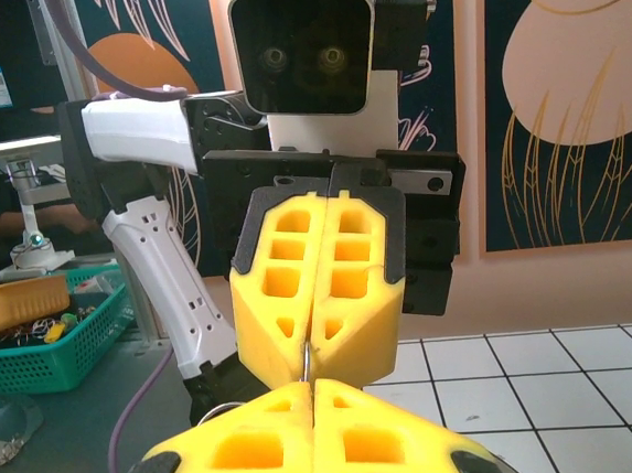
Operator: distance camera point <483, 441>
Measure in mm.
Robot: 503
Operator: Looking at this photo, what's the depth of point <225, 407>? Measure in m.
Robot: 0.429
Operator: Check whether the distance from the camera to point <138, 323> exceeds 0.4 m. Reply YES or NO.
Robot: YES
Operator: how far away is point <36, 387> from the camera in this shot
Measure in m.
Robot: 0.677
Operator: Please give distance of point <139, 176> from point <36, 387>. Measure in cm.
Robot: 46.2
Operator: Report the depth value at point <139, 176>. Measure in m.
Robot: 0.452
